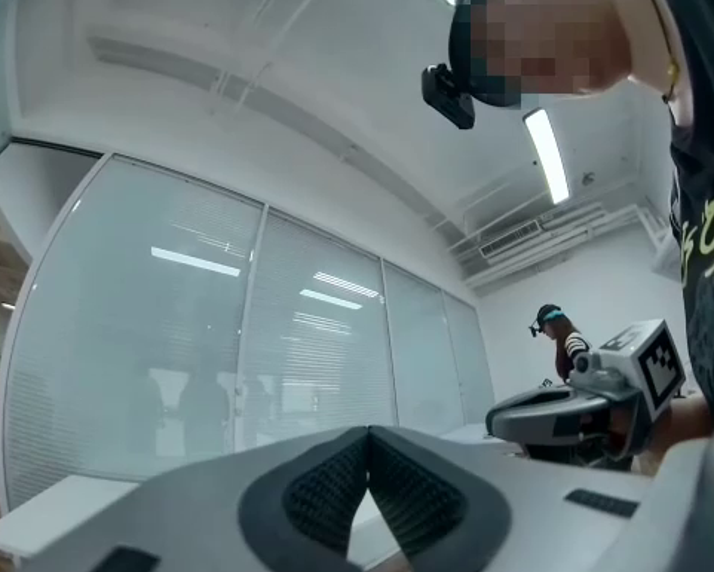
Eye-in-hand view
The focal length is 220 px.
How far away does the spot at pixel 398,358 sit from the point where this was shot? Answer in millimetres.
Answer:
Maybe 1467mm.
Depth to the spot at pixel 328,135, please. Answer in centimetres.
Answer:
The depth is 198.5cm.
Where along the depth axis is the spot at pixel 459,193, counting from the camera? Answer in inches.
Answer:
Maybe 95.4in.
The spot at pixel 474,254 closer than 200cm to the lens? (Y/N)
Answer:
N
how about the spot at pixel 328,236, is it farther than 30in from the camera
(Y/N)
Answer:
Y
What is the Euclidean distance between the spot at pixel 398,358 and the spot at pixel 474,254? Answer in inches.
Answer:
My estimate is 93.7in.
